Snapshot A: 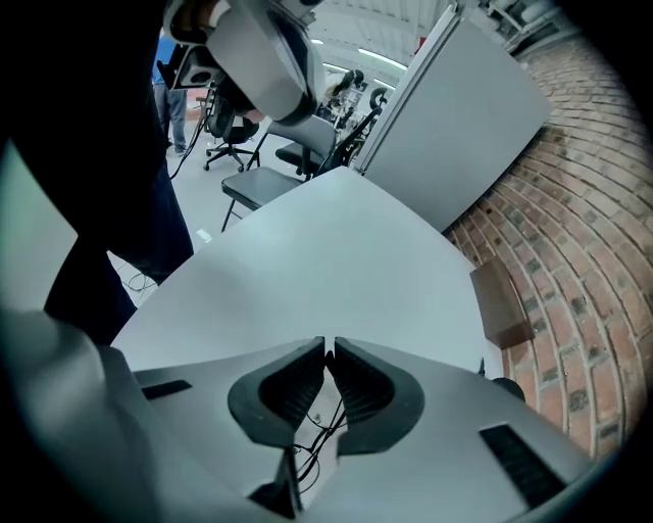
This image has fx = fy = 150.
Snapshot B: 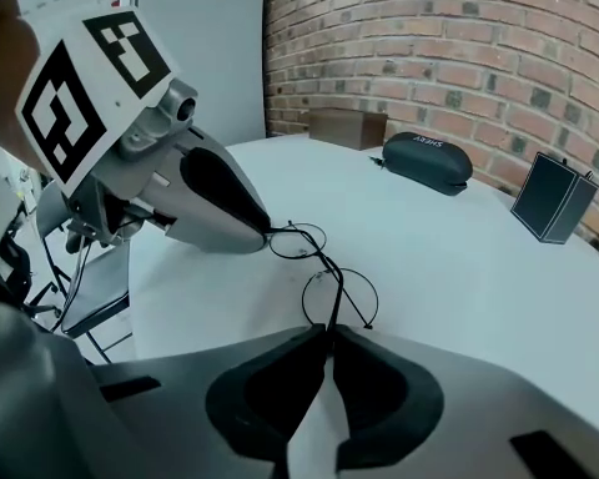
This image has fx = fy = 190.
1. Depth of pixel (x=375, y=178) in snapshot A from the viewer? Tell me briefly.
About 24.7 in from the camera.
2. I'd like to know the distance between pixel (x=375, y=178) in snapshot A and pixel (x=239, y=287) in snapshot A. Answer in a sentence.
I'd say 27.7 in.
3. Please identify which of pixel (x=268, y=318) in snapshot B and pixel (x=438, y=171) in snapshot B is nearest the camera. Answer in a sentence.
The nearer one is pixel (x=268, y=318) in snapshot B.
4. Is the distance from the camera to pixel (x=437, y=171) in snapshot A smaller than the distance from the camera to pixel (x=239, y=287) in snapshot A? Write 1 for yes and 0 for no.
0
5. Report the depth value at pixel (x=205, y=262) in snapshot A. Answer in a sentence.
It's roughly 4.8 in from the lens.
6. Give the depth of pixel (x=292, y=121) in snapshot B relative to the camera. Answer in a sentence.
Pixel (x=292, y=121) in snapshot B sits about 29.8 in away.
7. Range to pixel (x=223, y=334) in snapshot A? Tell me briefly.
3.9 in from the camera.
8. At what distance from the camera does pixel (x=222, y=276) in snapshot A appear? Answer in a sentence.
It's about 4.8 in away.
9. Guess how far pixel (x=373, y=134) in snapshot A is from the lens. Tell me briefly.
Roughly 19.9 in from the viewpoint.
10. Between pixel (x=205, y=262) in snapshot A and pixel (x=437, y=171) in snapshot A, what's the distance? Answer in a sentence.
It comes to 30.5 in.
